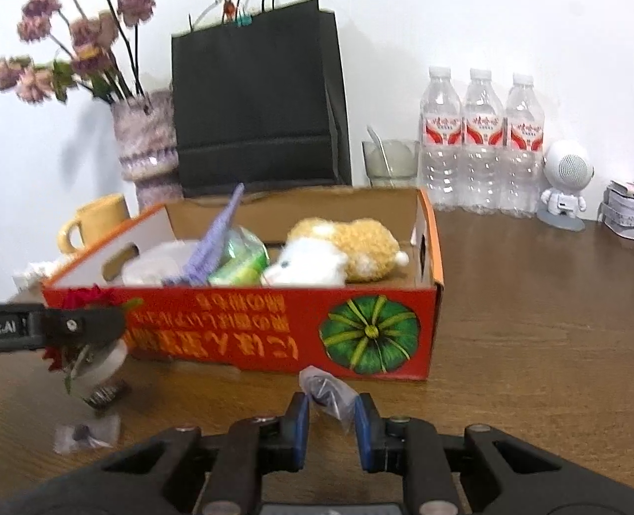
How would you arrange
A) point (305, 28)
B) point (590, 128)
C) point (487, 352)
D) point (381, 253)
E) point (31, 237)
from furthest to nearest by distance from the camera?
point (31, 237)
point (590, 128)
point (305, 28)
point (381, 253)
point (487, 352)

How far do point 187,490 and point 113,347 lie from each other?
0.134 metres

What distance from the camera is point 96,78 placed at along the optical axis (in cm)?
51.5

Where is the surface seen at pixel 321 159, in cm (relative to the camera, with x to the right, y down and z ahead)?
(0.6, -13.4, 49.2)

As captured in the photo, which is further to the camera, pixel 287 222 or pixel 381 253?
pixel 287 222

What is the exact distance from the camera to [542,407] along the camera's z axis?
0.610ft

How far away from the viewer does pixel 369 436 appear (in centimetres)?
9.0

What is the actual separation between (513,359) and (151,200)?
59.8 cm

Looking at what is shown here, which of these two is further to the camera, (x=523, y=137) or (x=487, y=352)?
(x=523, y=137)

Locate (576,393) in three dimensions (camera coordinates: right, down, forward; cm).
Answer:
(17.4, 8.4, 18.9)

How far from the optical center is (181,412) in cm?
21.5

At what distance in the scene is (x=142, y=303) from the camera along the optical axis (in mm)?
236

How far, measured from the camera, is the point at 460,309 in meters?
0.296

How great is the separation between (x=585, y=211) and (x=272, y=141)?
0.525 m

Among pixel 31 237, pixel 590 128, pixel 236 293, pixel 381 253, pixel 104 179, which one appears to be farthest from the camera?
pixel 31 237

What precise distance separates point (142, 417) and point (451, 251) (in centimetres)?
35.6

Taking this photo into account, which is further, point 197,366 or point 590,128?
point 590,128

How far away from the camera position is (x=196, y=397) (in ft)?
0.747

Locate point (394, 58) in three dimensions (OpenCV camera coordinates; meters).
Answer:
(0.116, -0.318, 0.514)

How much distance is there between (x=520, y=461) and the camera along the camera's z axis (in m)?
0.066

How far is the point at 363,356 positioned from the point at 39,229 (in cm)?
109.9

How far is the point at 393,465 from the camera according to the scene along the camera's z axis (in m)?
0.083

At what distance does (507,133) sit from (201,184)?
47.1cm
